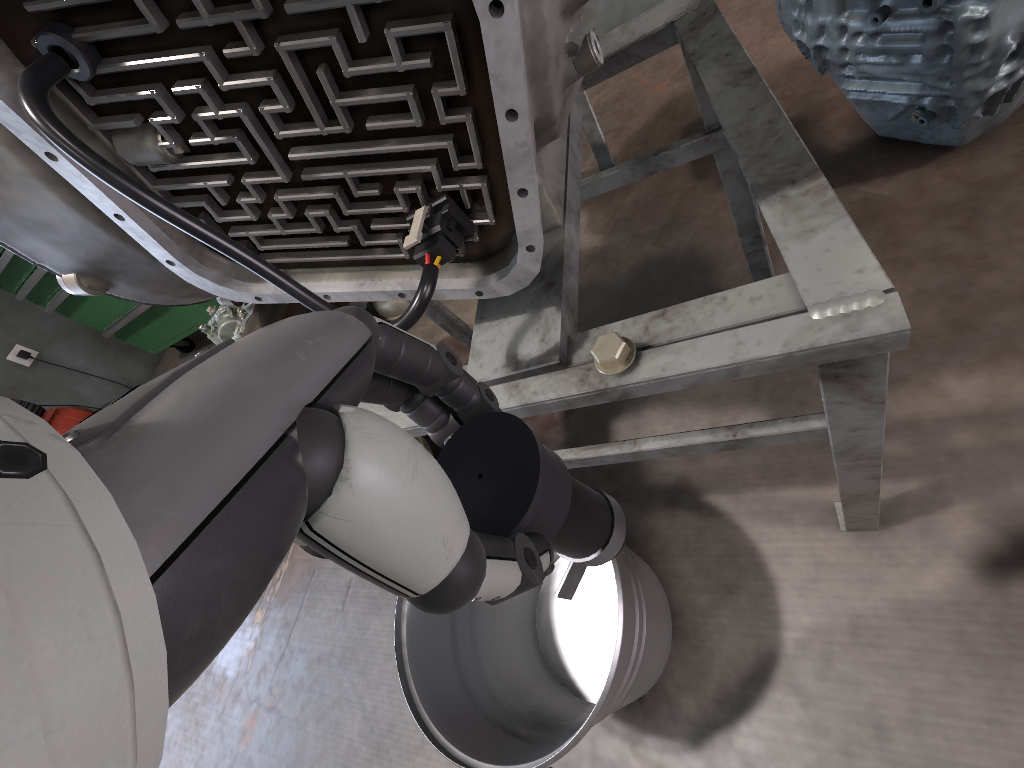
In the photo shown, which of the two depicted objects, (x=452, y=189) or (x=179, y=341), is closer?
(x=452, y=189)

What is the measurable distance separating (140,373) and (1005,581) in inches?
131.61

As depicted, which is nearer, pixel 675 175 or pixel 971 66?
pixel 971 66

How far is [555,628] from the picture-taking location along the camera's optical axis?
67.0 centimetres

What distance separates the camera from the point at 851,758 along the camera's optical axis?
45.2cm

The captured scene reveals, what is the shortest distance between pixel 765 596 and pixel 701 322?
1.492 feet

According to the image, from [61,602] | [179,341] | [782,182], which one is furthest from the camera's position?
[179,341]

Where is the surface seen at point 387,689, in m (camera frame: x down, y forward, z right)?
(0.534, 0.792, -0.217)

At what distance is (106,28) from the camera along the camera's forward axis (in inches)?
7.71

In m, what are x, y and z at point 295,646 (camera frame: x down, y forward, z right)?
(0.561, 0.969, -0.463)

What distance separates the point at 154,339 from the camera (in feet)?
6.989

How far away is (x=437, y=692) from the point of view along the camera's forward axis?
49.3 cm

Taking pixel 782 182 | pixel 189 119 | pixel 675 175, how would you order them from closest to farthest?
pixel 189 119 → pixel 782 182 → pixel 675 175

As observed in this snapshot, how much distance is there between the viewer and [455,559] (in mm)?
88

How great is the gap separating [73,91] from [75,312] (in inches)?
95.96

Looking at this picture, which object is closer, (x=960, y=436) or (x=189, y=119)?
(x=189, y=119)

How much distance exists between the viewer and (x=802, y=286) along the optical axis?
8.91 inches

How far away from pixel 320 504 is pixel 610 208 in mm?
1057

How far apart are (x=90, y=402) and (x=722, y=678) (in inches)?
120.07

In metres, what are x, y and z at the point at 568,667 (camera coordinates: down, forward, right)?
(0.397, 0.636, 0.079)

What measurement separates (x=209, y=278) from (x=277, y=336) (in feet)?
0.985

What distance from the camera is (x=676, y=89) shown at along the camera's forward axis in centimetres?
106.6

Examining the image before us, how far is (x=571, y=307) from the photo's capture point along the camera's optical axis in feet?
1.086
